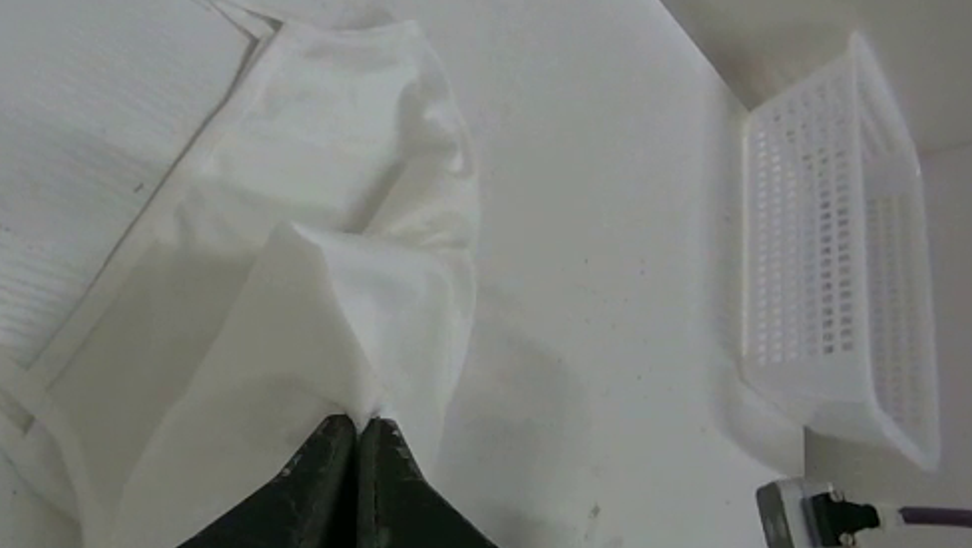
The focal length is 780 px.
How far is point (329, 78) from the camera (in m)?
0.358
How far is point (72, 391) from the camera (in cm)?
26.2
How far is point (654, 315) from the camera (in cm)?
55.6
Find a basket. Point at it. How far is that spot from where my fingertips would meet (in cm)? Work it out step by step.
Where the fingertips would meet: pixel (356, 436), depth ≈ 14.9 cm
Basket: pixel (837, 309), depth ≈ 58.6 cm
Forward = object depth - fingertip depth = 58.6 - 14.9 = 43.7 cm
Right of the fingertips ≈ 35.2 cm
Down from the fingertips ≈ -4.7 cm
Straight-line distance = √(forward² + right² + down²) = √(43.7² + 35.2² + (-4.7)²) = 56.3 cm
